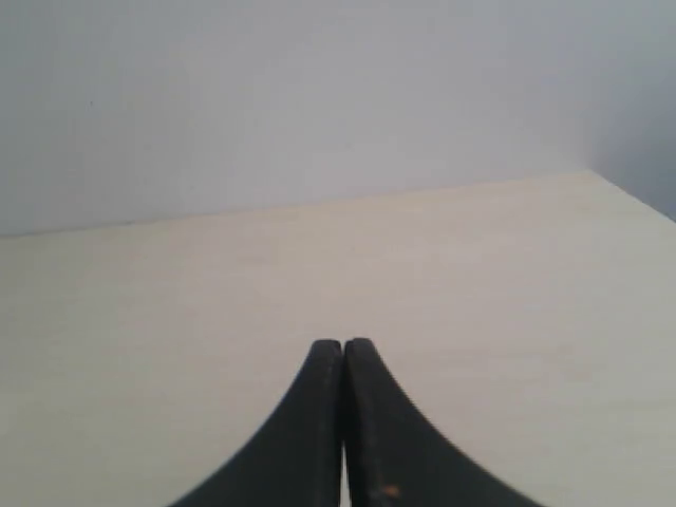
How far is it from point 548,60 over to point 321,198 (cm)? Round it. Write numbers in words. Thirty-three centimetres.
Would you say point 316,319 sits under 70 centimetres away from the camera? Yes.
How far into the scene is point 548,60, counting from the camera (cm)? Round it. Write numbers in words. Sixty-four centimetres.
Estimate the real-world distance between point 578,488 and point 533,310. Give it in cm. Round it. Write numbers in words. Eighteen centimetres.
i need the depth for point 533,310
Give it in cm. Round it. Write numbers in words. Forty-six centimetres.
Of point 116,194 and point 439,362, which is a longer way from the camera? Point 116,194.
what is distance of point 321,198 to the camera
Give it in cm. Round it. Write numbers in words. Seventy-one centimetres.
